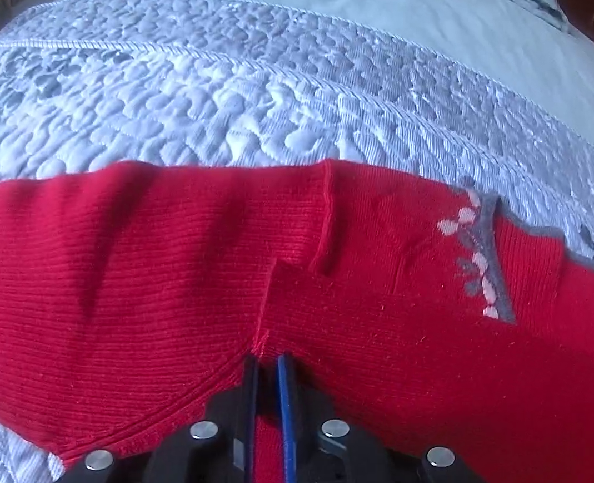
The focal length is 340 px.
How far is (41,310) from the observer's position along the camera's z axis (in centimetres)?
12.1

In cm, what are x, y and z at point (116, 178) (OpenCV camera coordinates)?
(-9.3, -3.4, 15.8)

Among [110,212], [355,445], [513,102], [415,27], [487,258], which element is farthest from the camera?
[415,27]

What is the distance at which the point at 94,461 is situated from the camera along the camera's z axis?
55 millimetres

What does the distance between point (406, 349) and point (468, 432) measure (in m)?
0.051

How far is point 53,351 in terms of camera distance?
0.373ft

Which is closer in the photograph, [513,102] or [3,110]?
[3,110]

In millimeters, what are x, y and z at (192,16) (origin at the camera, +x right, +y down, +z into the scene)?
(-104, -245, 297)

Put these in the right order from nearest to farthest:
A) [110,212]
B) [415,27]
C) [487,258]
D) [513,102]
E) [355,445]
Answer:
[355,445]
[110,212]
[487,258]
[513,102]
[415,27]

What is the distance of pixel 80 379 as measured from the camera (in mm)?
112

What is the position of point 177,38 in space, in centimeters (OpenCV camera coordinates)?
(-10.6, -19.4, 26.5)

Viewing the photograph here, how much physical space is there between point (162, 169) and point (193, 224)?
0.045 meters

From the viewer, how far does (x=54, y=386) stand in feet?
0.349

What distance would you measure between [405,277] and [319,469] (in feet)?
0.376

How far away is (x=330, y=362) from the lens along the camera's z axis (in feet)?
0.432

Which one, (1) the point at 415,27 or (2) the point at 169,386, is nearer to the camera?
(2) the point at 169,386

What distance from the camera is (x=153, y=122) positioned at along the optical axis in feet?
0.641

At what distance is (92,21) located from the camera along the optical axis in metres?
0.288

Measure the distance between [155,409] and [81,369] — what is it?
3.7 cm

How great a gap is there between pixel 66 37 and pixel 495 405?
482mm

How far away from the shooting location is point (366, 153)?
0.212 metres

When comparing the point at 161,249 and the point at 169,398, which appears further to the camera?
the point at 161,249

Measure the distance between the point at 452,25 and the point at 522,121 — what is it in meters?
0.230
